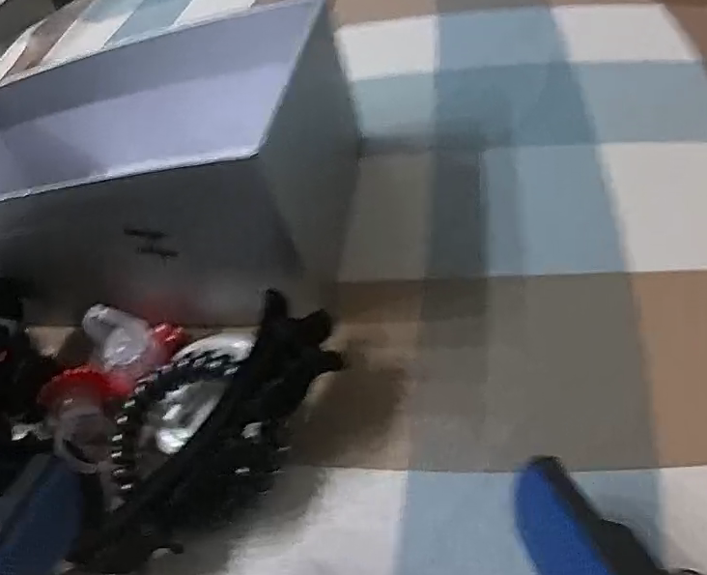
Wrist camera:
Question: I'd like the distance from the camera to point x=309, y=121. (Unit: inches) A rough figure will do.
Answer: 7 inches

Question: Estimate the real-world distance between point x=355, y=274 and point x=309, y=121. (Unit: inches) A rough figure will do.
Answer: 2 inches

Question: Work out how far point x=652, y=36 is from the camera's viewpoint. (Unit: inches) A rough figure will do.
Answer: 10 inches

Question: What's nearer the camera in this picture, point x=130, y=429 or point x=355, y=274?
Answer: point x=130, y=429

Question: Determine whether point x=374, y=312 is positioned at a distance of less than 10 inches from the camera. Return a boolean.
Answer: true

